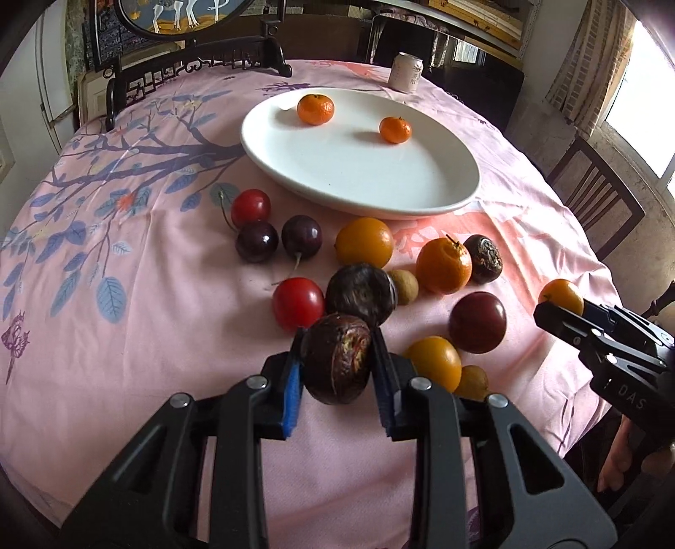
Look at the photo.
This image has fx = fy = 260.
**Question:** What's the straight distance from the spot at (284, 102) over to the spot at (247, 373) (millimetres)? Number only.
**Answer:** 295

**Question:** How far off is the spot at (280, 320) from whoever took this picture (millimetres)? Number only.
**Answer:** 138

**Question:** So how far away from us is the spot at (121, 302) in this picture (millimetres)? Number only.
**Answer:** 133

**Question:** I'd like the distance from the camera to the spot at (520, 286). In millimetres, please. Number only.
**Answer:** 197

